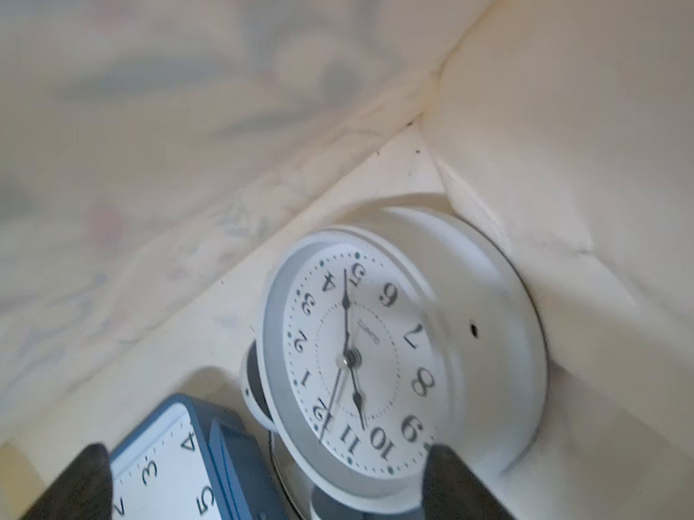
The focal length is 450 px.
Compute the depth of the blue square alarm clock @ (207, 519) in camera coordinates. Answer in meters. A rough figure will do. approximately 0.22 m
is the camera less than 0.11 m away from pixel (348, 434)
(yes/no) no
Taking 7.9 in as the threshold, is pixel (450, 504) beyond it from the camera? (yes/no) no
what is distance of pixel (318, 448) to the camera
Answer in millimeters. approximately 200 mm
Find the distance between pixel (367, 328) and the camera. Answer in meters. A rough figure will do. approximately 0.19 m
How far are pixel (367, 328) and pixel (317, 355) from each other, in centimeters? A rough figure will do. approximately 3 cm
